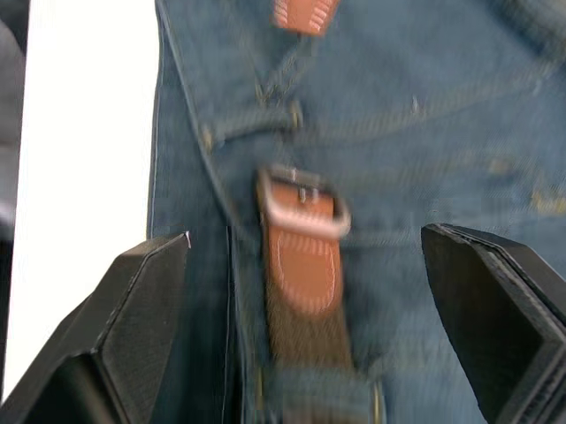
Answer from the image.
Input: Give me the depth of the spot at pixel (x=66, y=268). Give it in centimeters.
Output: It's 16.3 cm away.
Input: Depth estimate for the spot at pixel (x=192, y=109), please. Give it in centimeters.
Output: The camera is 19.1 cm from the spot at pixel (x=192, y=109).
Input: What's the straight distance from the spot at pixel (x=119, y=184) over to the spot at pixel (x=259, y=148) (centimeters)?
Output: I'd say 7.6 cm.
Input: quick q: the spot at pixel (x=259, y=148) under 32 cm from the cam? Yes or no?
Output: yes
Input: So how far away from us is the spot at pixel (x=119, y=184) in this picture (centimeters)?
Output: 18.0 cm, roughly.
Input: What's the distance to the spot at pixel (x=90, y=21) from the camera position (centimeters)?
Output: I'd estimate 23.6 cm.
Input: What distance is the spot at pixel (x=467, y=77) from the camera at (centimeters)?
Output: I'd estimate 19.6 cm.
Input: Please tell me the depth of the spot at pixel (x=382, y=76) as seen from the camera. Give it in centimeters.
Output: 19.5 cm from the camera.
